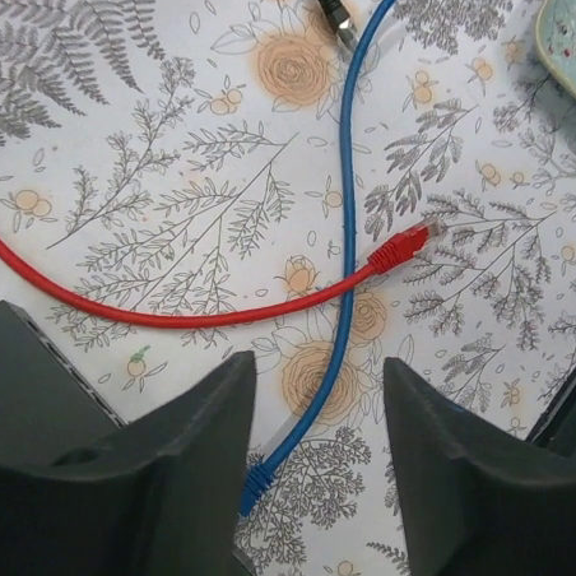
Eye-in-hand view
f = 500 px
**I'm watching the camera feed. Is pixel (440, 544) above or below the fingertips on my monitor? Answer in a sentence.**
Pixel (440, 544) appears below the fingertips in the camera image.

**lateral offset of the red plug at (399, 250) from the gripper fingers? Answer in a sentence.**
Compared with the fingertips, the red plug at (399, 250) sits off to the side by 4.0 centimeters to the right.

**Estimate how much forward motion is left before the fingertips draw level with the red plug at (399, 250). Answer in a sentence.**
Looking down the gripper's axis, the fingertips are behind the red plug at (399, 250) by 10.4 centimeters.

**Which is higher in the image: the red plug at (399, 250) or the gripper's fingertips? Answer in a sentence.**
In the image, the red plug at (399, 250) appears higher than the gripper's fingertips.

